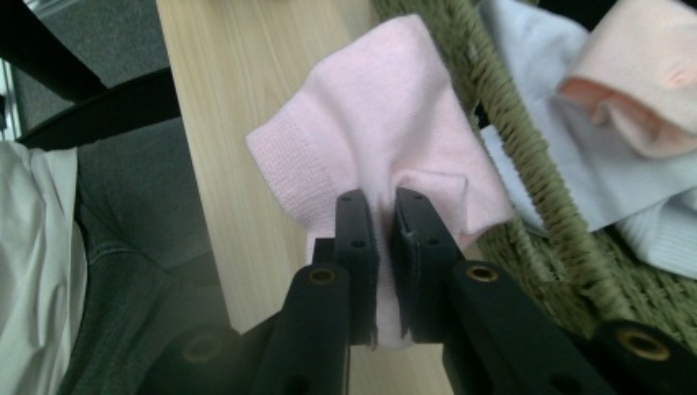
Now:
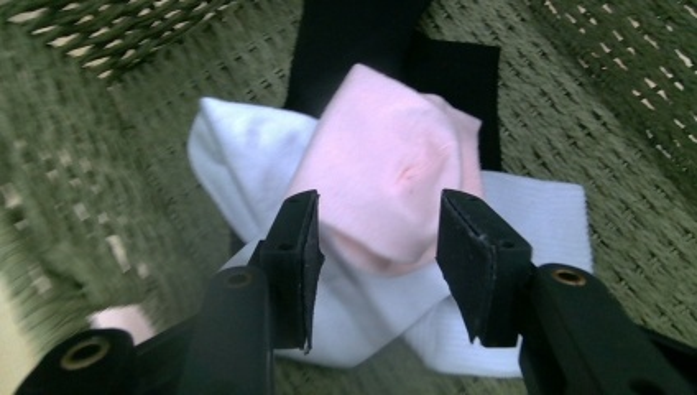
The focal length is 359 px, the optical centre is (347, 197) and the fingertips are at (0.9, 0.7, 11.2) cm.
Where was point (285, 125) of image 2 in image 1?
[556, 28]
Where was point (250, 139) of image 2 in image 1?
[525, 32]
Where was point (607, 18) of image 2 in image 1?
out of view
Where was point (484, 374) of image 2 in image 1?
[690, 274]
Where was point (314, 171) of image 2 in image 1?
[607, 54]
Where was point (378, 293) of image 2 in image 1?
[614, 179]
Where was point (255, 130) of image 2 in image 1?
[530, 27]
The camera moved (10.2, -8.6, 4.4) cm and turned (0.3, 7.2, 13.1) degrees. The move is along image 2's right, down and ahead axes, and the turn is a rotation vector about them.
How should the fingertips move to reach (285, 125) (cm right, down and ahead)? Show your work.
Same point in image 1: (556, 28)
Lens distortion: small
Without the rotation = (556, 28) rotated by (-0.3, -7.2, -13.1) degrees = (459, 4)
Disparity in x = 459 - 285 = 174 px
Pixels from centre = 459 - 347 = 112 px
Depth = (focal length · move right - pixels from centre · move ahead) / disparity = (359 · 10.2 - 112 · 4.4) / 174 = (3661.8 - 492.8) / 174 = 3169 / 174 = 18.2 cm
Right of the camera = (x - centre x) · depth / focal length = (285 - 347) · 18.2 / 359 = -3.1 cm
Down from the camera = (y - centre y) · depth / focal length = (125 - 197) · 18.2 / 359 = -3.7 cm
From the fingertips = (right, down, depth) - fingertips = (-3.1, -3.7, 18.2) - (0.9, 0.7, 11.2) = (-4.0, -4.4, 7.0) cm
If I closed now, would that point be between the fingertips? no
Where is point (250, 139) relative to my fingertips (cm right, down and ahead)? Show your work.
Same point in image 1: (525, 32)
Lens distortion: small
Without the rotation = (525, 32) rotated by (-0.3, -7.2, -13.1) degrees = (433, 12)
Disparity in x = 433 - 250 = 183 px
Pixels from centre = 433 - 347 = 86 px
Depth = (focal length · move right - pixels from centre · move ahead) / disparity = (359 · 10.2 - 86 · 4.4) / 183 = (3661.8 - 378.4) / 183 = 3283.4 / 183 = 17.9 cm
Right of the camera = (x - centre x) · depth / focal length = (250 - 347) · 17.9 / 359 = -4.8 cm
Down from the camera = (y - centre y) · depth / focal length = (139 - 197) · 17.9 / 359 = -2.9 cm
From the fingertips = (right, down, depth) - fingertips = (-4.8, -2.9, 17.9) - (0.9, 0.7, 11.2) = (-5.7, -3.6, 6.7) cm
If I closed now, would that point be between the fingertips? no
